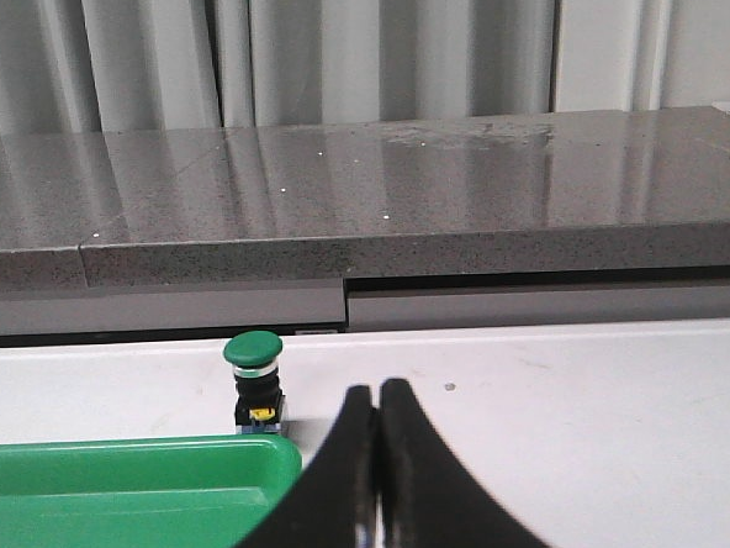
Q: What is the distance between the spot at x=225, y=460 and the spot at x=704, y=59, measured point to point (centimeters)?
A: Approximately 108.3 cm
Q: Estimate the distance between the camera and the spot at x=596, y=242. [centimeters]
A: Approximately 51.8 cm
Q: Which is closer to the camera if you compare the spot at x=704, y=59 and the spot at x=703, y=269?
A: The spot at x=703, y=269
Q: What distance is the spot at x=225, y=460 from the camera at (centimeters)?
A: Approximately 38.7 cm
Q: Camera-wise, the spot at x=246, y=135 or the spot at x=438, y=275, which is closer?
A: The spot at x=438, y=275
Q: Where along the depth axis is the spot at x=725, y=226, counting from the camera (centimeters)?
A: Approximately 51.1 cm
